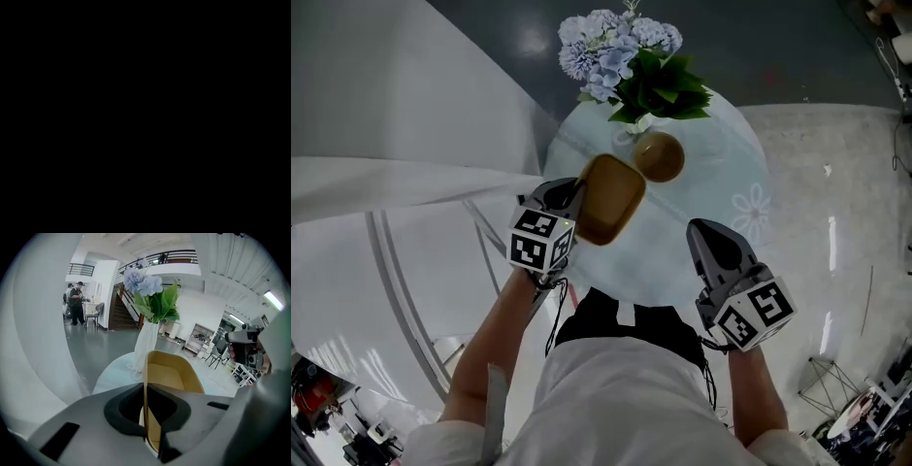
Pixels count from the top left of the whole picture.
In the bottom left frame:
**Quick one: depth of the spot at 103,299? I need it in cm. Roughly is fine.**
I'd say 155 cm.

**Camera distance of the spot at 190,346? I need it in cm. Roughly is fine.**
Roughly 269 cm.

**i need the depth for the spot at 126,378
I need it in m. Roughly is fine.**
That's 0.26 m.

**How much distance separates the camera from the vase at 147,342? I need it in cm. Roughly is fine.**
Approximately 23 cm.

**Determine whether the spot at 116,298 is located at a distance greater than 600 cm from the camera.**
no

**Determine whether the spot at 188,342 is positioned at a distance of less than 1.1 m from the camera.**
no

